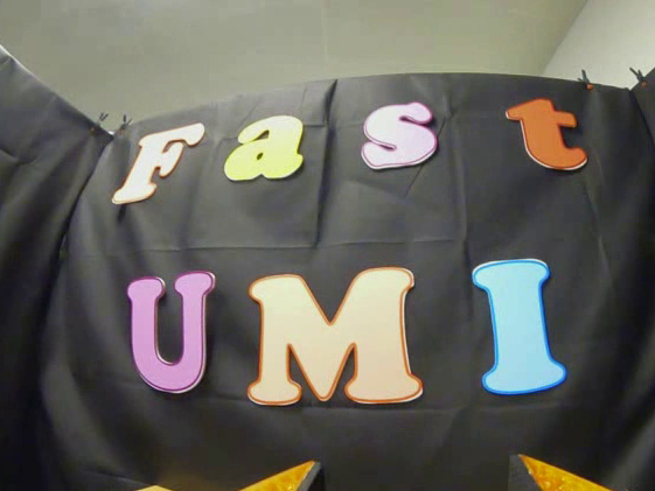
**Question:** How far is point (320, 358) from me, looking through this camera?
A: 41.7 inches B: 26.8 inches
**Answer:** B

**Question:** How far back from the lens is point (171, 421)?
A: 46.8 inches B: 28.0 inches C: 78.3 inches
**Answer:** B

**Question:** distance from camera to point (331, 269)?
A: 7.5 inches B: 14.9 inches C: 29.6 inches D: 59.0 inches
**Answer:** C

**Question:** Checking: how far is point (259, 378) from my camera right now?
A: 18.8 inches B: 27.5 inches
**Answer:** B

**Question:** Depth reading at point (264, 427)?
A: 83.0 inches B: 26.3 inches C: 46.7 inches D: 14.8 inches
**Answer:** B

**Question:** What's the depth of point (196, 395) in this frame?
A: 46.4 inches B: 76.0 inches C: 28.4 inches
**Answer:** C

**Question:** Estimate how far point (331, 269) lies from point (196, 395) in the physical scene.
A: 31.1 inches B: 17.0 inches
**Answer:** B

